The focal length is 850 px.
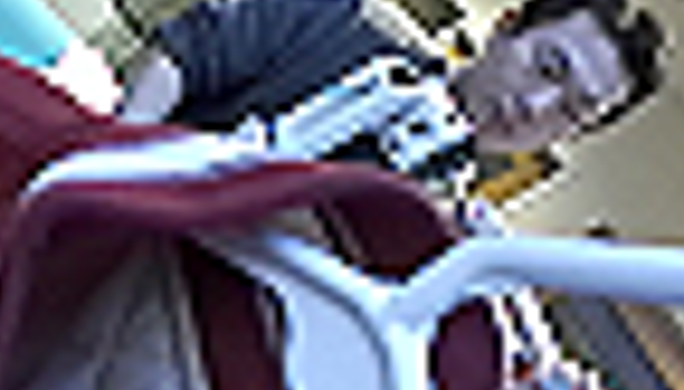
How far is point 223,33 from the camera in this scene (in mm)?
1093

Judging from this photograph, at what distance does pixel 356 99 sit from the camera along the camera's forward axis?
2.915 ft

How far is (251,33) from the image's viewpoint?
3.587ft

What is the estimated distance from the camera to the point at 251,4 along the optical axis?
1.113m

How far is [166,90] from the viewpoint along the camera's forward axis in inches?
42.86
